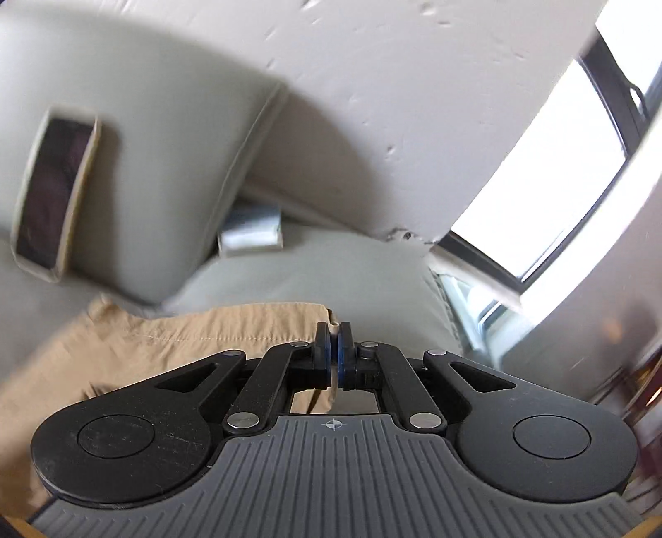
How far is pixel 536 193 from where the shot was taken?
0.598m

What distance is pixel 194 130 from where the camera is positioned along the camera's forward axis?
247 mm

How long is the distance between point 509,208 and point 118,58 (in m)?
0.756

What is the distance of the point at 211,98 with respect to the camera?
24.3cm

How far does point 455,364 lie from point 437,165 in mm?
417

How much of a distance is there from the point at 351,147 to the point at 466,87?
0.637 ft

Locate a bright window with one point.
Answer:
(550, 182)

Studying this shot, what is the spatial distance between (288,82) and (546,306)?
813 mm

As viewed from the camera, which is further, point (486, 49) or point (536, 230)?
point (536, 230)

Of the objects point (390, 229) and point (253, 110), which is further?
point (390, 229)

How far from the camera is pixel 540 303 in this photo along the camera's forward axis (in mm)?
728

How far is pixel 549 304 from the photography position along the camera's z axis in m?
0.705

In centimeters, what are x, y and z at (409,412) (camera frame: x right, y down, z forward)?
(1.5, 3.2, 6.1)

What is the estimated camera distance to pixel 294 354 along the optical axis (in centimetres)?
9.2

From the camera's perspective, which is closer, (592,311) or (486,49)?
(486,49)

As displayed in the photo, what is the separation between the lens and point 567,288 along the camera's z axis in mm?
667

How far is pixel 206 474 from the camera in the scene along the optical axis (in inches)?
1.64

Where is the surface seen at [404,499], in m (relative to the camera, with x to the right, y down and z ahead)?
(0.010, 0.037, 0.039)
